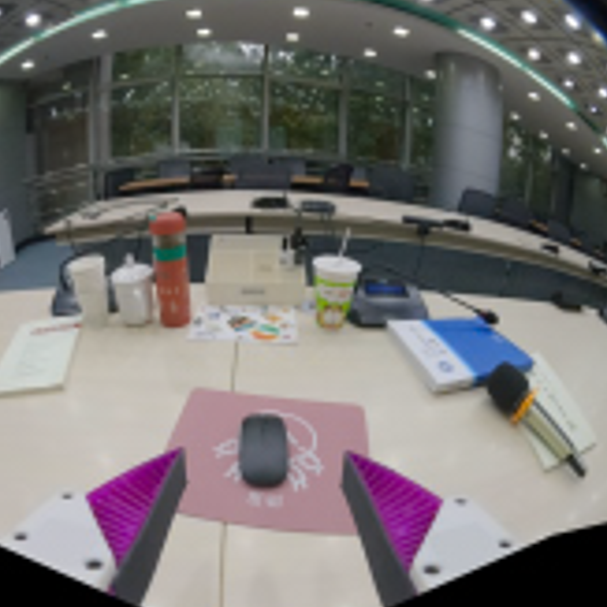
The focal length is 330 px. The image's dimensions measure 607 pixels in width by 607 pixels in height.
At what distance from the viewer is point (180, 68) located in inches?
151.03

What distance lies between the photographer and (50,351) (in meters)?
0.481

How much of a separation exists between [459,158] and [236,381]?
13.363 feet

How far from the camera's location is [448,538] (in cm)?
7.2

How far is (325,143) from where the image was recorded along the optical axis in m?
4.937

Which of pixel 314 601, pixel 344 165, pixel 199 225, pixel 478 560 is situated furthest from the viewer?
pixel 344 165

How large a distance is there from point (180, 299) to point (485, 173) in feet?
13.403

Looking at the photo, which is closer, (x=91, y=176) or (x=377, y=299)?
(x=377, y=299)

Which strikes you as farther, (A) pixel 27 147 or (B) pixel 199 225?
(A) pixel 27 147

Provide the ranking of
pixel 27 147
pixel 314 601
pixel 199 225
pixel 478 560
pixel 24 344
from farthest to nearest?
pixel 27 147
pixel 199 225
pixel 24 344
pixel 314 601
pixel 478 560

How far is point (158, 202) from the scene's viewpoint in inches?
77.91

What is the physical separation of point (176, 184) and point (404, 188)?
2.621 meters

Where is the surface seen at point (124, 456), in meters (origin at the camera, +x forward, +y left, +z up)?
(0.335, 0.224, -0.191)

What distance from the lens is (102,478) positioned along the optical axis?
296mm

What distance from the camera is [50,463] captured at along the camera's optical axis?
28.9 centimetres

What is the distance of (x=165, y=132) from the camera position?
4.300 metres

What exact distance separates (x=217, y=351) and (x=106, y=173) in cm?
456.9

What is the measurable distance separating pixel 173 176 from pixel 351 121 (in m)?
3.029

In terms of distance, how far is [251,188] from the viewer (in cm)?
263.2

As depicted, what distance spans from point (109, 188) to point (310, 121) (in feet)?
10.639

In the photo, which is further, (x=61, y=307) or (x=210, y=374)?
(x=61, y=307)

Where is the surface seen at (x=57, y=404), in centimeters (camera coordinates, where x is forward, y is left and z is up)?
(38.6, 38.3, -15.1)

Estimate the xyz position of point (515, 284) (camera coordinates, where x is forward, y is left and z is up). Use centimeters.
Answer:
(332.3, -259.4, 28.9)
